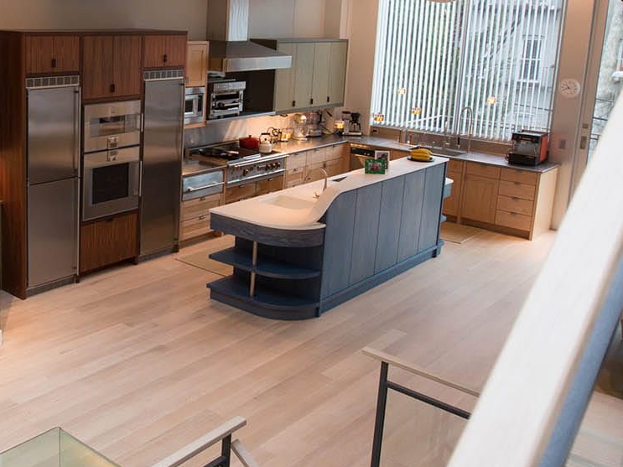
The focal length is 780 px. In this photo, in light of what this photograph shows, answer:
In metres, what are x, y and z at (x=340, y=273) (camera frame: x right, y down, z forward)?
(0.19, 0.32, 6.80)

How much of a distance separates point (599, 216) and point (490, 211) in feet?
29.6

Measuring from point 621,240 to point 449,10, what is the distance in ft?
31.7

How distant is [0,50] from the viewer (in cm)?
567

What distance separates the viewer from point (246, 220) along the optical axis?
6.33 m

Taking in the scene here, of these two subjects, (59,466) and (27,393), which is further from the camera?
(27,393)

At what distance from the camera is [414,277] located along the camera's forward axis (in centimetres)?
778

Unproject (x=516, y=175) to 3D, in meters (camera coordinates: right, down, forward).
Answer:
(2.15, -0.68, 9.25)

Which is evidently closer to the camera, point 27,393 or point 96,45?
point 27,393

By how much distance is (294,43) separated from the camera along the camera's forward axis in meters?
9.24

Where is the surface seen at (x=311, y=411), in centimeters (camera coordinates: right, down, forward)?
(-4, 107, 500)

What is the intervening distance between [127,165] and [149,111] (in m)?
0.54

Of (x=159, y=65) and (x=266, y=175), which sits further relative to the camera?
(x=266, y=175)

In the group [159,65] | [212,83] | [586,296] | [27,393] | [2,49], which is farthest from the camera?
[212,83]

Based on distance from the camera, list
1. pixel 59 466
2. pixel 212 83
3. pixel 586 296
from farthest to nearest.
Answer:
pixel 212 83, pixel 59 466, pixel 586 296

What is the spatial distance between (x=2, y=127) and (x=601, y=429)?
576 cm

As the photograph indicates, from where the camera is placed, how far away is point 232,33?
836 cm

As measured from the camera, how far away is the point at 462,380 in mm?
5632

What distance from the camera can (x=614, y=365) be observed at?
805mm

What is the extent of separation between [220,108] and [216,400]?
4.08m

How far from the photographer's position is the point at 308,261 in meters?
6.57

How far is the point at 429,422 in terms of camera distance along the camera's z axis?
3.59m

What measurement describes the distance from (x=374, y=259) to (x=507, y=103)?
3447mm
